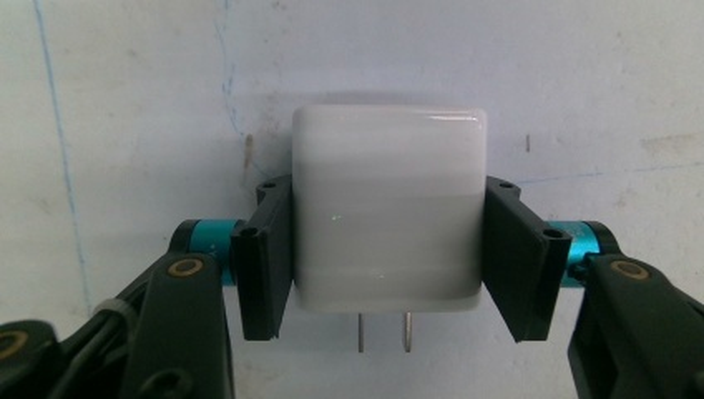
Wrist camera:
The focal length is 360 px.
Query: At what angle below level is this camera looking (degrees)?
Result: 86
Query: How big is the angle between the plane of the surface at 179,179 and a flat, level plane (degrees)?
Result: 0
